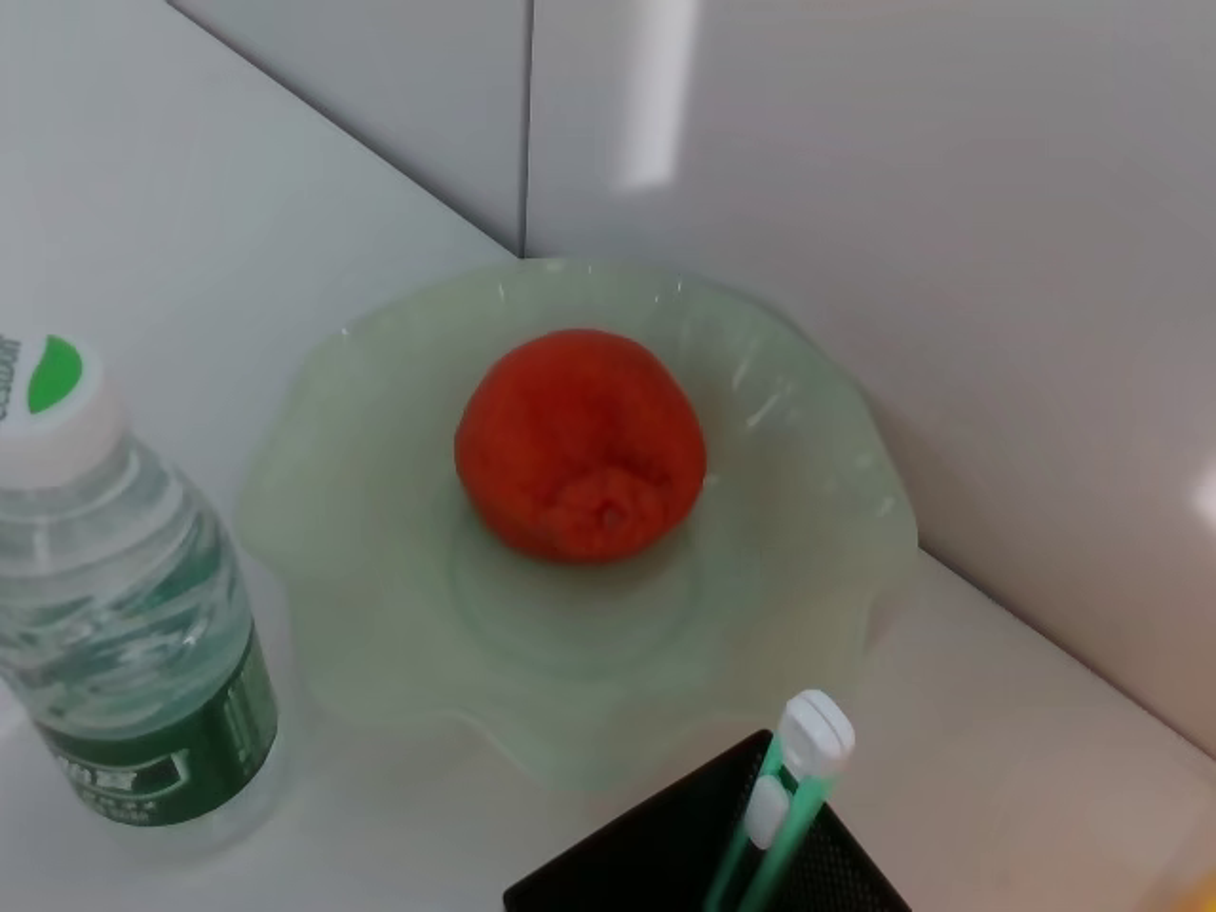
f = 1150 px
**Question:** Range to the pale green fruit plate? Roughly is fine. Use a full sentence.
**Answer:** The distance from the camera to the pale green fruit plate is 40 centimetres.

**Question:** Tell me the distance between the pale green fruit plate at pixel (360, 626) and the white desk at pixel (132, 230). Roughly is fine. Use a full sentence.
**Answer:** From the pale green fruit plate to the white desk it is 24 centimetres.

**Question:** The orange — depth? Roughly is fine. Use a full sentence.
**Answer:** The z-distance from the camera to the orange is 39 centimetres.

**Question:** For a 10 centimetres opening, is the pale green fruit plate narrow enough? (yes/no)
**Answer:** no

**Question:** For this image, determine the depth of the white desk. Roughly is fine. Use a full sentence.
**Answer:** The z-distance from the camera to the white desk is 52 centimetres.

